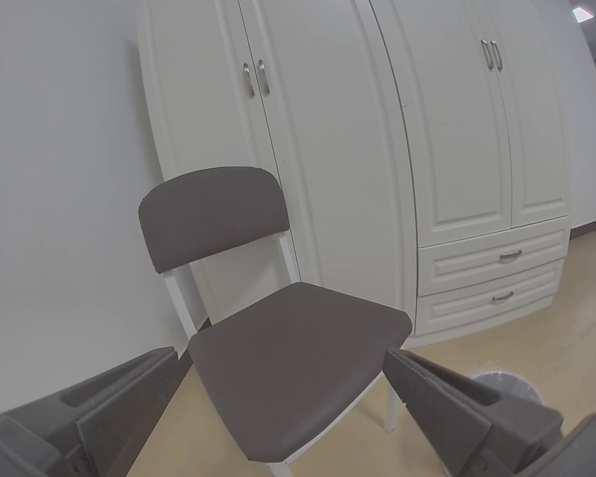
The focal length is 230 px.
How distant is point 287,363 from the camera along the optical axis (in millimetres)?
369

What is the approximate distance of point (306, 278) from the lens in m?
0.766

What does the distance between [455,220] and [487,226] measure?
14.0 centimetres

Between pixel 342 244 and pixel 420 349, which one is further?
pixel 420 349

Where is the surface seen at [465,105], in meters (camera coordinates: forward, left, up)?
(0.566, -0.531, 0.410)

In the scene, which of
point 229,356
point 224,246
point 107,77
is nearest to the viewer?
point 229,356

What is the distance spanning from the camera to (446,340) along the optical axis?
2.694 feet

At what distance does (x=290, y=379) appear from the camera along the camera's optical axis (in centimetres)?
33.1

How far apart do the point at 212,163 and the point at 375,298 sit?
0.709m

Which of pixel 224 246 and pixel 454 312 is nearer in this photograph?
pixel 224 246

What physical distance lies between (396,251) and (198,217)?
23.69 inches

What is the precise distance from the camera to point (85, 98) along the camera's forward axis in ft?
1.743

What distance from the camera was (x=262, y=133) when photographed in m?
0.637

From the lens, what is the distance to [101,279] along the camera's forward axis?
58.2cm

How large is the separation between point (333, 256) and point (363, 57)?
0.619 metres

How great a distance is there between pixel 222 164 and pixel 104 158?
477 mm

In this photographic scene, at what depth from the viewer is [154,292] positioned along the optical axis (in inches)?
32.41

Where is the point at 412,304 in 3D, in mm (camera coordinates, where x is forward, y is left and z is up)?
(770, -417, -235)

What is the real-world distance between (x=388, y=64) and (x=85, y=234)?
106.4cm

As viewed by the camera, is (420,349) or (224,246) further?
(420,349)

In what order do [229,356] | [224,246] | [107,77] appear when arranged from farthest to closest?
[107,77] → [224,246] → [229,356]

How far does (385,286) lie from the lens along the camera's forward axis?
75.6cm

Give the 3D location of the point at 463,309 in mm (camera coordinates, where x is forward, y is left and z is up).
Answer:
(766, -652, -272)
